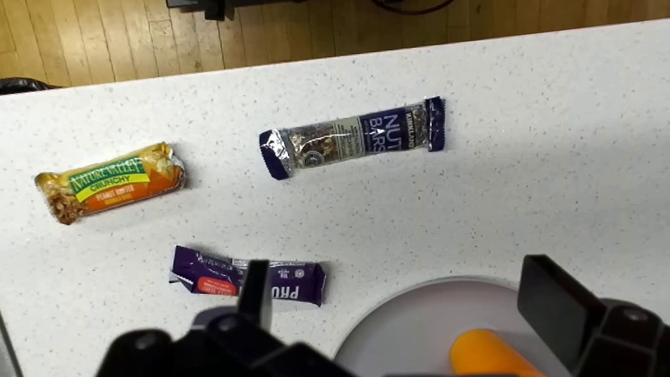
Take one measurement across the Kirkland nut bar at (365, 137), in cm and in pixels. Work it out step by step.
Real size ~ 16.0 cm
Endpoints: (263, 158), (444, 122)
Size in pixels = sqrt((444 - 263)**2 + (158 - 122)**2) = 185 px
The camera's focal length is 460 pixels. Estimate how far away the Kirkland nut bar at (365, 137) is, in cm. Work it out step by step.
Depth = focal length * real size / size in pixels = 460 * 16.0 / 185 = 39.8 cm
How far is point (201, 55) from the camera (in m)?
1.23
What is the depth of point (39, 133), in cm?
41.5
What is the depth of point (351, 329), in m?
0.46
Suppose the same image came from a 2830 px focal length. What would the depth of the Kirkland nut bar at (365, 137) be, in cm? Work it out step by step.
Depth = focal length * real size / size in pixels = 2830 * 16.0 / 185 = 244.8 cm
